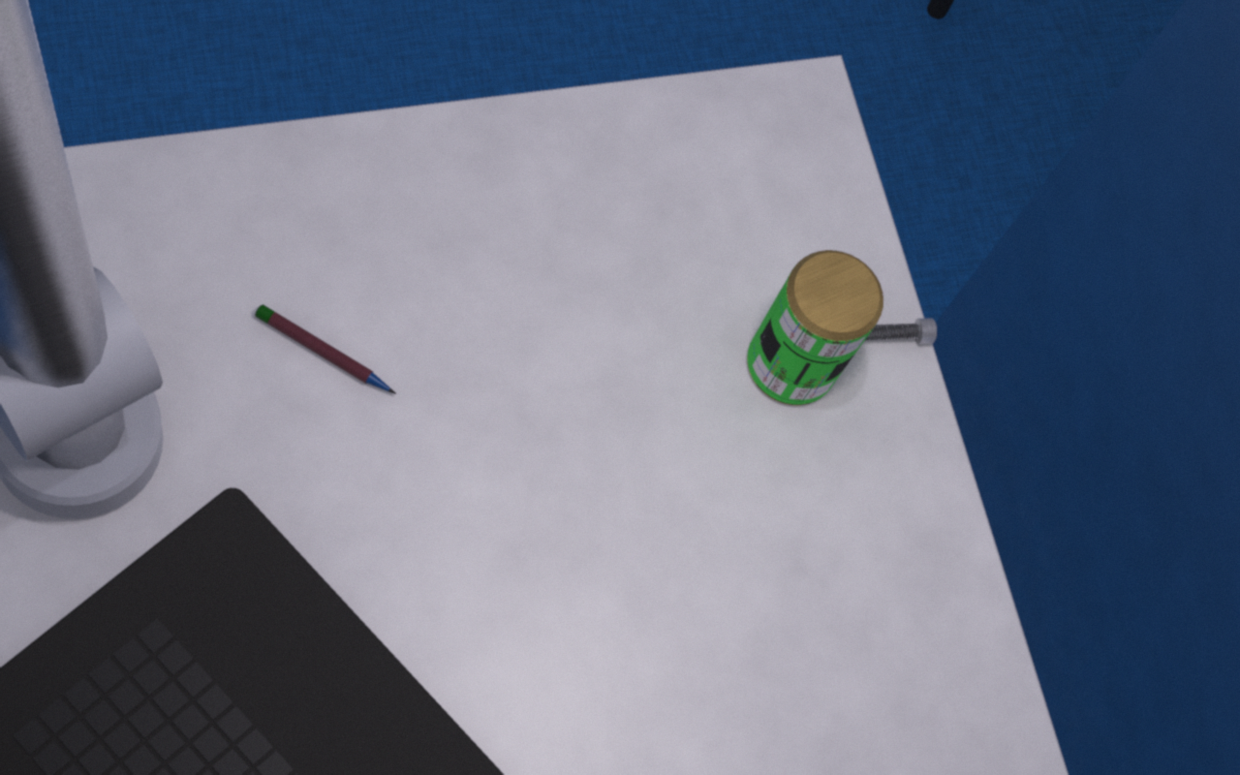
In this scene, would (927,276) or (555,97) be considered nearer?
(555,97)

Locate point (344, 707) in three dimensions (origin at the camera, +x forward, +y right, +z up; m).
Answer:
(1.225, -0.174, -0.202)

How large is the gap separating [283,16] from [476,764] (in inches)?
58.09

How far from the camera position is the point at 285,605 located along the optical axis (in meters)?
1.244

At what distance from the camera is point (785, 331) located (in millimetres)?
1291

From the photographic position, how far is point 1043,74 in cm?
264.4

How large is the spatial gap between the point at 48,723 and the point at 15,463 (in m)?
0.165

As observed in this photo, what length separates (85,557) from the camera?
1246 millimetres

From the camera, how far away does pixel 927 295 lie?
2.479 meters

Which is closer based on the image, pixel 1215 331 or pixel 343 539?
pixel 343 539

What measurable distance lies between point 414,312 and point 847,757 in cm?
42.3

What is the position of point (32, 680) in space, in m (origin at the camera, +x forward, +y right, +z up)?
(1.199, -0.363, -0.181)

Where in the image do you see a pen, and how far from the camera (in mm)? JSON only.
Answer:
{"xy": [320, 347], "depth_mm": 1318}

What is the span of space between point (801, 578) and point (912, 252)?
4.069 ft

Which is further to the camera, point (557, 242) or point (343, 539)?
point (557, 242)

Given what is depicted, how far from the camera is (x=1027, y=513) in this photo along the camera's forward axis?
199.8cm

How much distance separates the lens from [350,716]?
48.18 inches

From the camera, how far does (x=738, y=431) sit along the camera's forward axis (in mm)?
1359
